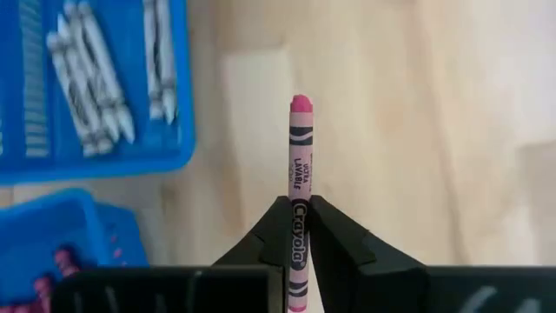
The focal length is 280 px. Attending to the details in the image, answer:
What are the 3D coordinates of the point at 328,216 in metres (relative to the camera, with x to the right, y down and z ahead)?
(0.016, 0.018, 0.086)

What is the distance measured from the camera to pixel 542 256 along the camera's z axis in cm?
17.2

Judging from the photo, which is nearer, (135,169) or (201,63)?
(135,169)

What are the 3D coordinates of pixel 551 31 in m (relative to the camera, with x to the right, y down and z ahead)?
(0.179, -0.082, 0.182)

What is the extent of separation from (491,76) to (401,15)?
7.0 cm

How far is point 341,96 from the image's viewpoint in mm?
179

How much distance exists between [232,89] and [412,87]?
0.115m

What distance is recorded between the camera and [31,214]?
123mm

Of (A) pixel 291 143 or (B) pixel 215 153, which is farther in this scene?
(B) pixel 215 153

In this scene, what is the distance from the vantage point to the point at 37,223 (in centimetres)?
13.8

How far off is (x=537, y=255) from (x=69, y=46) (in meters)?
0.314

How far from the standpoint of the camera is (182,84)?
123 millimetres

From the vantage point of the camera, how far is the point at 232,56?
0.592ft

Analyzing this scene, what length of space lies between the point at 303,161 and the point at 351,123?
0.092m

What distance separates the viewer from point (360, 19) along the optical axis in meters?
0.182

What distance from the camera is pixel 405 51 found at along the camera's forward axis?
0.181m

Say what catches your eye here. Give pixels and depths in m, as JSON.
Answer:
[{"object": "pink crayon", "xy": [299, 165], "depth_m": 0.097}]
